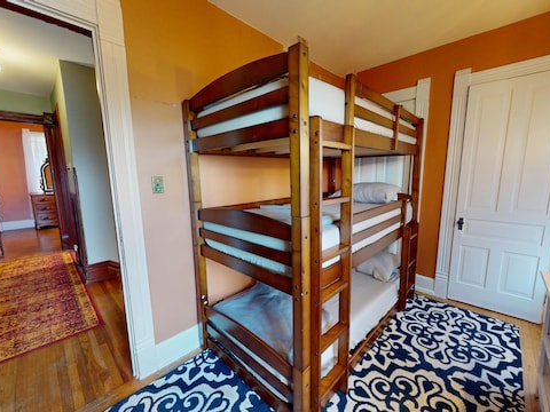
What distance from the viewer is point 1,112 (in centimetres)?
356

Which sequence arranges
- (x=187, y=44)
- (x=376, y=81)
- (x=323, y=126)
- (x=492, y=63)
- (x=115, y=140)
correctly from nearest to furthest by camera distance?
1. (x=323, y=126)
2. (x=115, y=140)
3. (x=187, y=44)
4. (x=492, y=63)
5. (x=376, y=81)

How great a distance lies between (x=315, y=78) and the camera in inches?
42.4

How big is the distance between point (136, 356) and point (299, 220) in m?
1.50

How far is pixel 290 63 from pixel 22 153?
25.6 ft

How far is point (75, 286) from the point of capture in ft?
9.64

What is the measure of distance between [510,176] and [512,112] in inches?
22.1

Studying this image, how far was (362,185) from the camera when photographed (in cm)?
227

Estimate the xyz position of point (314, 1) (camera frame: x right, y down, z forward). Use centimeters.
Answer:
(30, -152, 175)

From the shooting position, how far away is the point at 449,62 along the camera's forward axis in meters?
2.27

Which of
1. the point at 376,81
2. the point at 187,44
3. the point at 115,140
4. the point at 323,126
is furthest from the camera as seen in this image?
the point at 376,81

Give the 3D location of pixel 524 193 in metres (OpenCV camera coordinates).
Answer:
(2.21, -0.11, 2.05)

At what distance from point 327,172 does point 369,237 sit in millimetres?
1574

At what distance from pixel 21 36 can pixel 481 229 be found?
4.59 meters

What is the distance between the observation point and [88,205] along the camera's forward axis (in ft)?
9.78

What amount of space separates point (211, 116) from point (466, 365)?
2.42 metres

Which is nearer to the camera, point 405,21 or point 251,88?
point 251,88

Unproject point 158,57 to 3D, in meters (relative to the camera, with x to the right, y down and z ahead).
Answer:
(-0.75, -0.96, 1.54)

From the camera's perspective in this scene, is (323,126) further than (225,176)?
No

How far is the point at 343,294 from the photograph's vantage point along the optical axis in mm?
1363

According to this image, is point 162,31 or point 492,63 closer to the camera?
point 162,31

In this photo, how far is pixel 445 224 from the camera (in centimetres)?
246

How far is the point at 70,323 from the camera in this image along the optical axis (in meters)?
2.23
